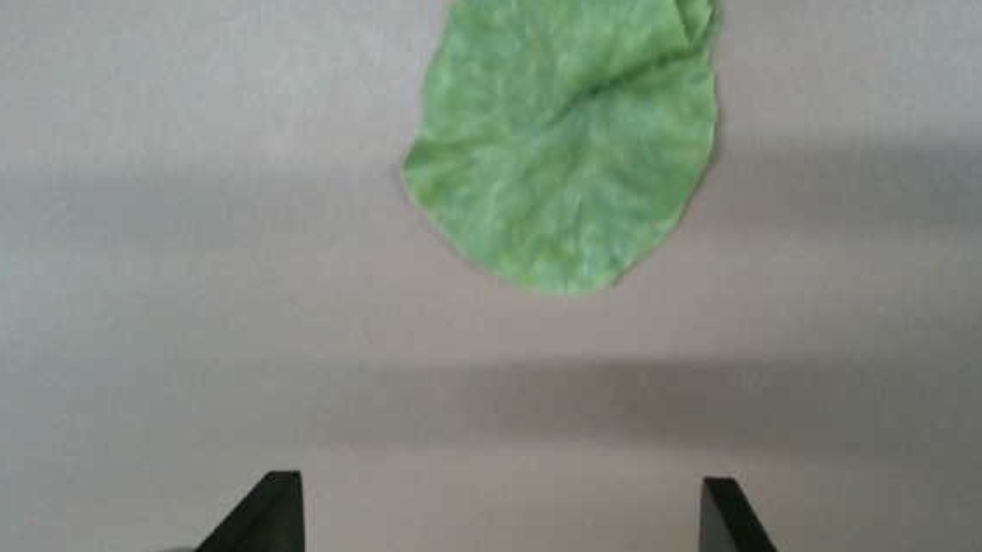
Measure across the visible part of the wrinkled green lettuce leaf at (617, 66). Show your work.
Real size ≈ 9.6 cm
Edges: (450, 7), (714, 101)
Size in the image = √((714 - 450)² + (101 - 7)²) = 280 px
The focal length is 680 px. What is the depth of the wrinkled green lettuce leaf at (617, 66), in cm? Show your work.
Depth = focal length × real size / size in the image = 680 × 9.6 / 280 = 23.3 cm
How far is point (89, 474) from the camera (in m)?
0.29
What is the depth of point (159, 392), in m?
0.28
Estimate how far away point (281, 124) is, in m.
0.25
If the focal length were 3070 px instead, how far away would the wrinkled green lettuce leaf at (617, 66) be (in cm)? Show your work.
Depth = focal length × real size / size in the image = 3070 × 9.6 / 280 = 105.3 cm
